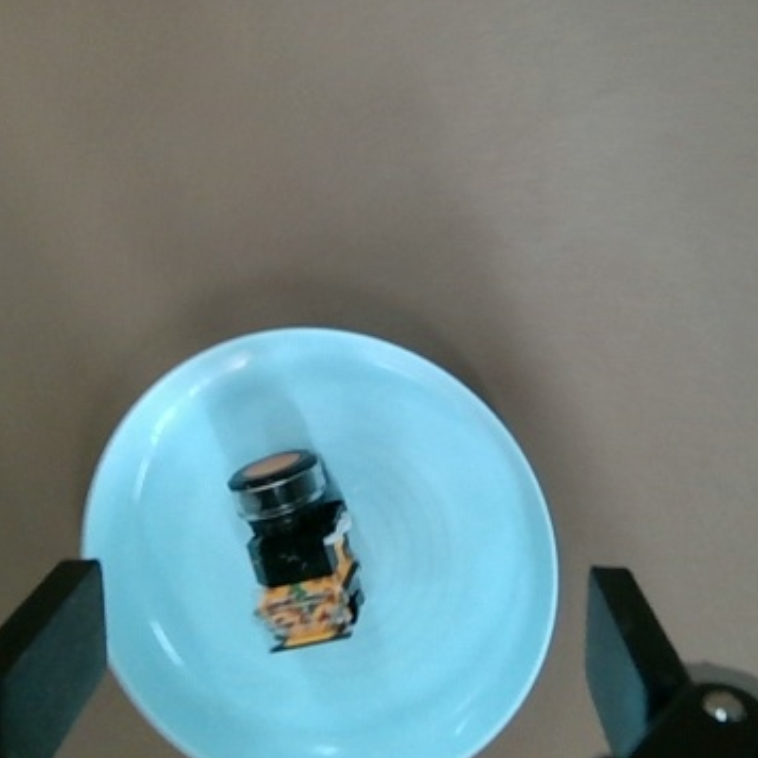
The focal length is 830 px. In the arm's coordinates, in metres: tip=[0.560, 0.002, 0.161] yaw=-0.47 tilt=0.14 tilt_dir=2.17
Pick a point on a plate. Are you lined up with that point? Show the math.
Plate: pixel (382, 710)
Going straight down, the gripper lands at: (424, 419)
Offset right in the picture: about -0.019 m
Offset up in the picture: about -0.117 m
Picture right, in the arm's axes = (cos(yaw), sin(yaw)) = (cos(-0.47), sin(-0.47)) = (0.892, -0.453)
Picture up, in the arm's axes = (-sin(yaw), cos(yaw)) = (0.453, 0.892)
Move = offset right * picture right + offset up * picture up = -0.019 * (0.892, -0.453) + (-0.117) * (0.453, 0.892) = (-0.070, -0.096) m
New position = tip + move = (0.560, 0.002) + (-0.070, -0.096) = (0.490, -0.094) m
Length of the move = sqrt((-0.070)^2 + (-0.096)^2) = 0.119 m
Lined up (within 0.02 m)? 0.119 >= 0.02, so no
